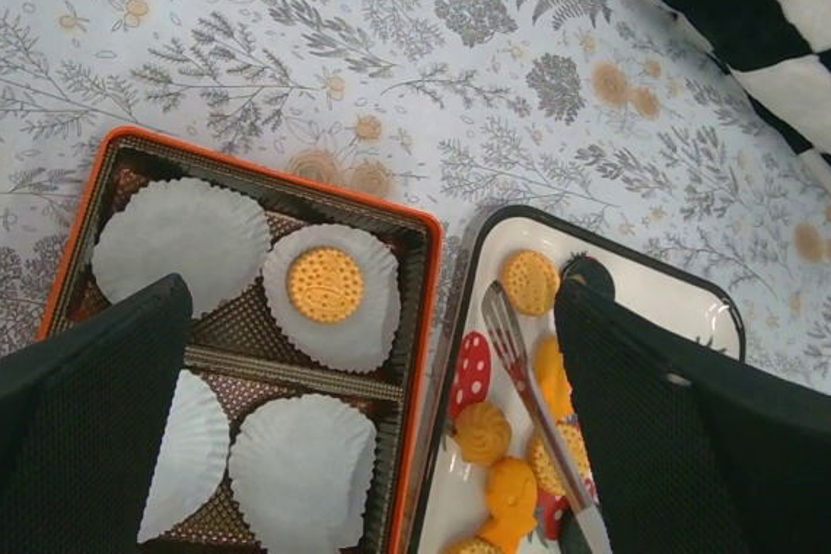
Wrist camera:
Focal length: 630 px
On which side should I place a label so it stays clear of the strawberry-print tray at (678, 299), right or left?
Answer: left
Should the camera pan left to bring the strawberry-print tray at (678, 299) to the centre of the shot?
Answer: no
